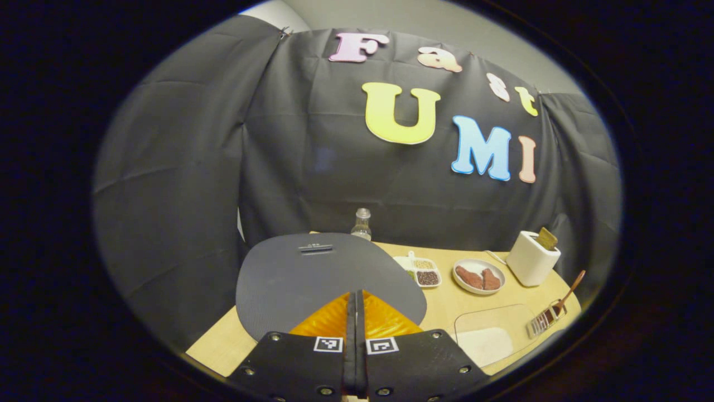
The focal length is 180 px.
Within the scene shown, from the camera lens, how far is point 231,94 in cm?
49.6

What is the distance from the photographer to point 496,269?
441mm

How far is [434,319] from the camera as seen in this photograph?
11.28 inches

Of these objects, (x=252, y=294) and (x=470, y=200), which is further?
(x=470, y=200)

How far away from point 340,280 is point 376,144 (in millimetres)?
607

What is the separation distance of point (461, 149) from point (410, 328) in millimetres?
785

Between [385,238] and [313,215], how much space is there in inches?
13.14

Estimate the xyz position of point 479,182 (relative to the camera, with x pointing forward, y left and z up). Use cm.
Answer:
(67.2, -56.1, 10.1)

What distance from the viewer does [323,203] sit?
29.13 inches

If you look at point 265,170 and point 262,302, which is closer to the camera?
point 262,302

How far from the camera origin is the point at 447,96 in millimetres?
599

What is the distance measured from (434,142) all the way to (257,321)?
791 mm

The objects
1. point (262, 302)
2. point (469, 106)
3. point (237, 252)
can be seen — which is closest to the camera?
point (262, 302)

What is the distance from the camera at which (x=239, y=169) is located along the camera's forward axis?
26.31 inches

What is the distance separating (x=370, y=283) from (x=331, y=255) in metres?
0.075

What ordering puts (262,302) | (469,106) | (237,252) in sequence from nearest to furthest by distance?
(262,302)
(469,106)
(237,252)

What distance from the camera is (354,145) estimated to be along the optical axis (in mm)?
672

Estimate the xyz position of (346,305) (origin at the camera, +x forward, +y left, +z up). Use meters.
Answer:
(0.114, 0.008, -0.089)

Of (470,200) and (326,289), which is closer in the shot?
(326,289)

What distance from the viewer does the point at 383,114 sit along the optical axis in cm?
63.6

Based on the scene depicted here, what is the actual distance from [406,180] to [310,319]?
67.4 centimetres

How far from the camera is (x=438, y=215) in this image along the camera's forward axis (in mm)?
723

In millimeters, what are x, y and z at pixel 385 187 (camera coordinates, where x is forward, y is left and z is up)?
(708, -117, 63)
